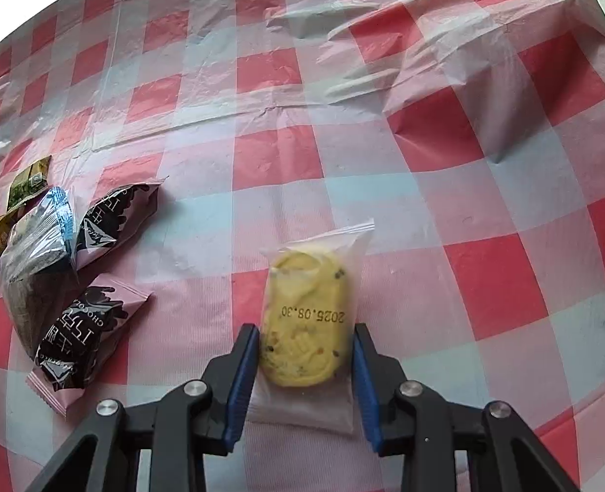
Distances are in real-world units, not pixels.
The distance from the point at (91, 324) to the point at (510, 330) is 21cm.
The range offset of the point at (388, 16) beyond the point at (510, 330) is 7cm.
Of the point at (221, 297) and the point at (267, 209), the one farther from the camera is the point at (267, 209).
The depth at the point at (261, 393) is 11cm.
